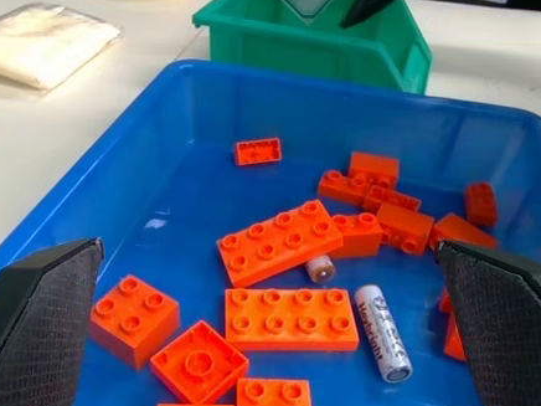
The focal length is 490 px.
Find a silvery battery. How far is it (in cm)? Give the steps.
Pixel: (382, 334)
Edges: (365, 285), (400, 381)
Apparent size = sqrt((400 - 365)^2 + (381 - 285)^2) = 102 px
Real size: about 4.7 cm
Depth = focal length * real size / apparent size = 490 * 4.7 / 102 = 22.6 cm
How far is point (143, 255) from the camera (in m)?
0.267
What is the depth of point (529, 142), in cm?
28.0
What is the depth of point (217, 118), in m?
0.339
